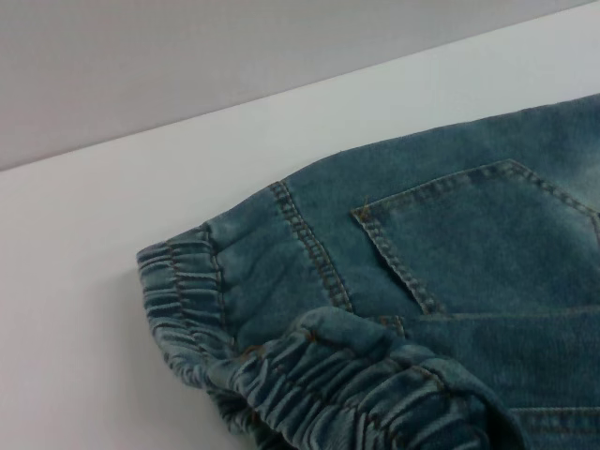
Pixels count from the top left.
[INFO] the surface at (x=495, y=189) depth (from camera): 0.36 meters
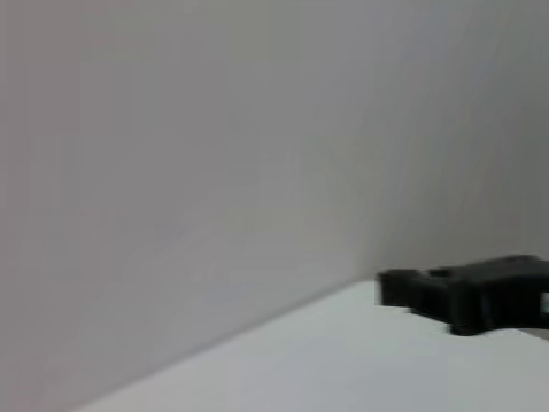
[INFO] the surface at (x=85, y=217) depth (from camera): 0.45 meters
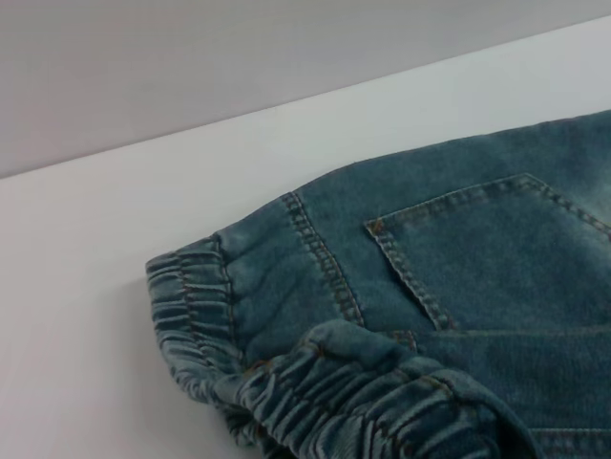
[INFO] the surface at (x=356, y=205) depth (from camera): 0.36 meters
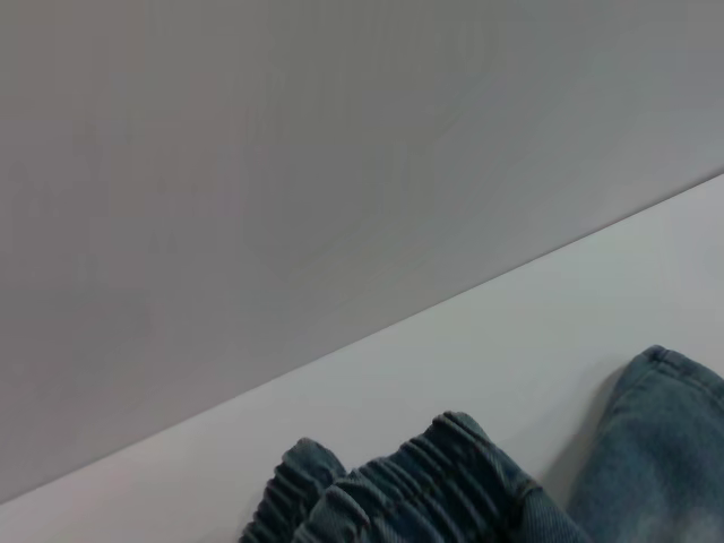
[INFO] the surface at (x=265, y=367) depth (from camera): 0.36 meters
